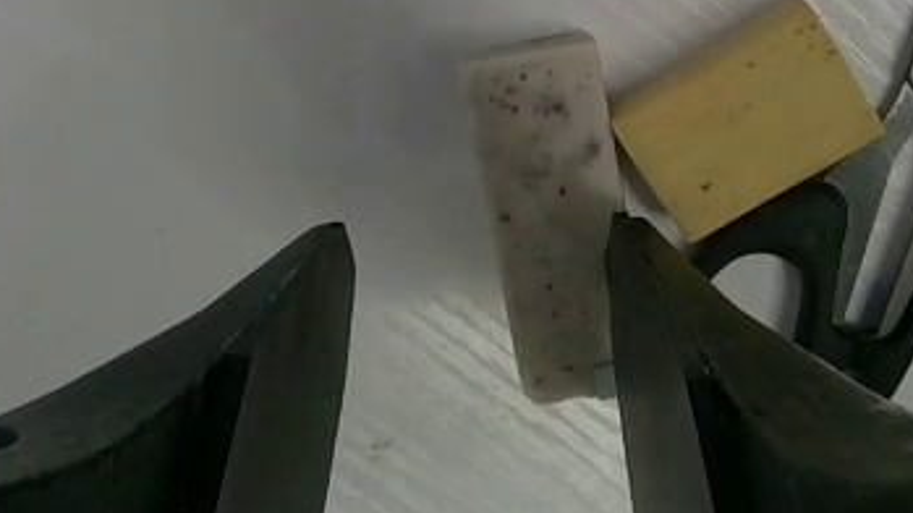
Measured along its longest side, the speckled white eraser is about 5.5 centimetres.
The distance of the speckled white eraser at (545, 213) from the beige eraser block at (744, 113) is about 3.2 centimetres.
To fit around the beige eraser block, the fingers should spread 3.2 centimetres.
